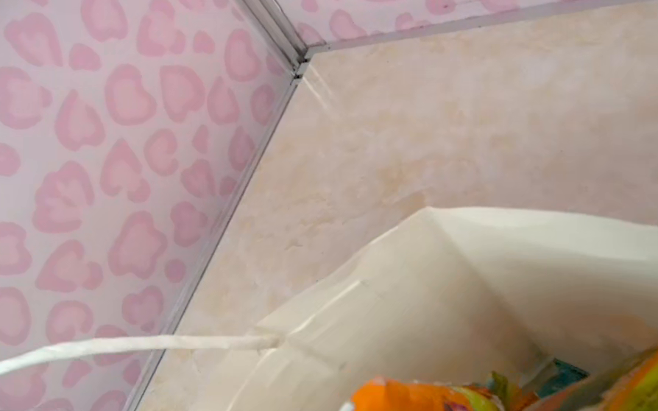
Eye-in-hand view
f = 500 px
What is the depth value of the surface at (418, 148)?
0.550 m
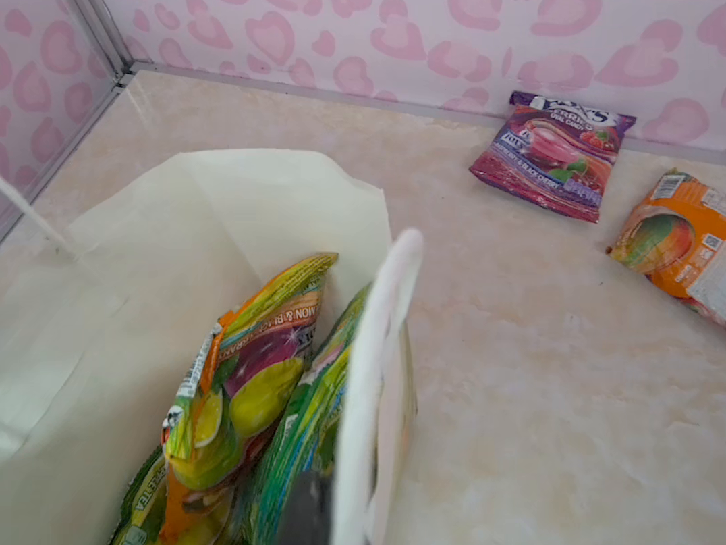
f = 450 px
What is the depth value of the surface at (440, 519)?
0.374 m
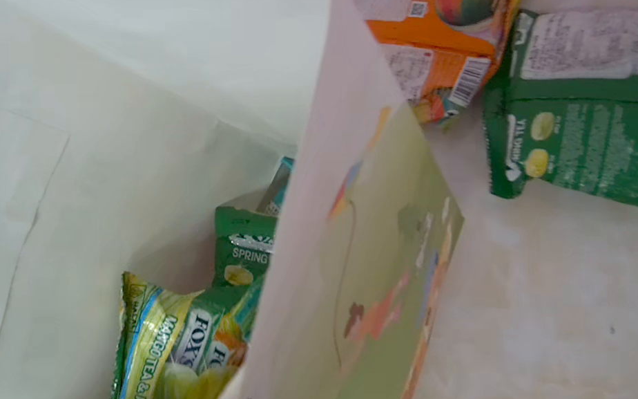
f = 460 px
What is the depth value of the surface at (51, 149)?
0.167 m
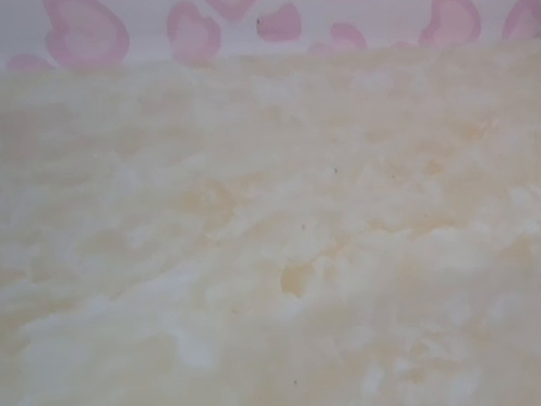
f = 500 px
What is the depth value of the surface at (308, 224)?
0.274 m
